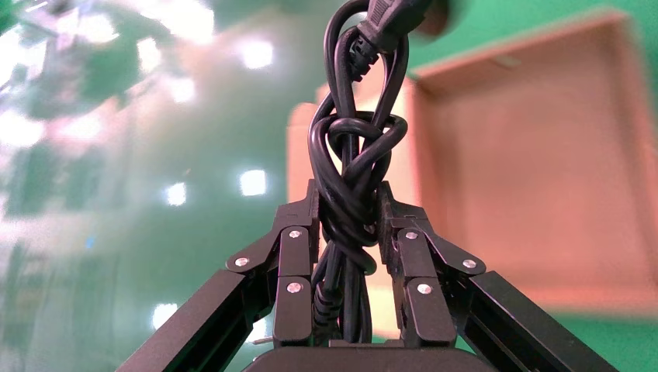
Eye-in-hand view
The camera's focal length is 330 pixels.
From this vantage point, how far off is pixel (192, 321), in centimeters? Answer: About 8.4 centimeters.
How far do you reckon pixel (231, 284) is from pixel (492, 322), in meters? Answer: About 0.075 meters.
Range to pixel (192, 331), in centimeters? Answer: About 8.1 centimeters.
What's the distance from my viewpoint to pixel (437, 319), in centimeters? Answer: About 8.4 centimeters.
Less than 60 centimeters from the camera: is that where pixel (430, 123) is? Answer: Yes.
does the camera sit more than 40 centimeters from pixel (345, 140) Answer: No.
